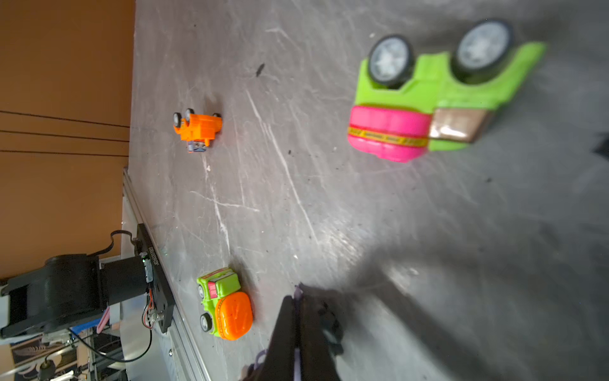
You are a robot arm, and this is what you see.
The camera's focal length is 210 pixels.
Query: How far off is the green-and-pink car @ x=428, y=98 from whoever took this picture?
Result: 65 mm
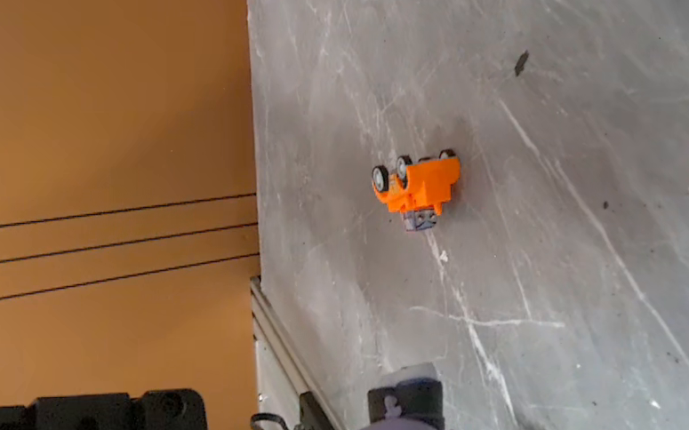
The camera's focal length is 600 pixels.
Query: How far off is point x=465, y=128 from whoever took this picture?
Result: 274 mm
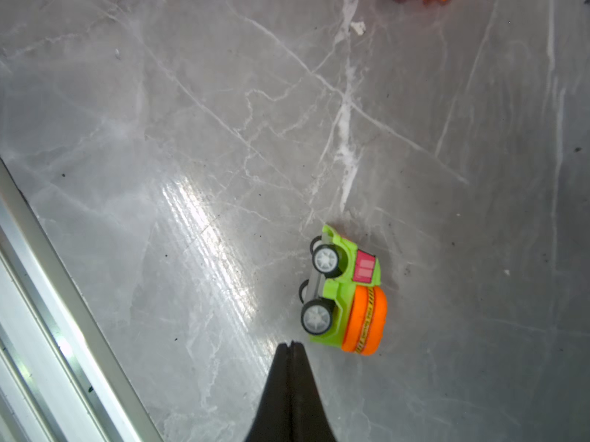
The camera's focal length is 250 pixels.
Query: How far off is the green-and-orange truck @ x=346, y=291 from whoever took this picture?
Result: 106 mm
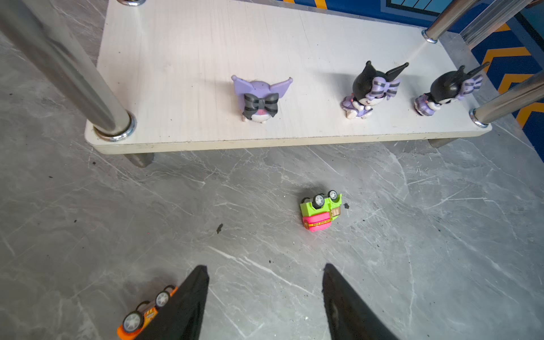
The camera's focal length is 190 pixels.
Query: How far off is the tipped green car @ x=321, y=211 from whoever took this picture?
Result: 221 mm
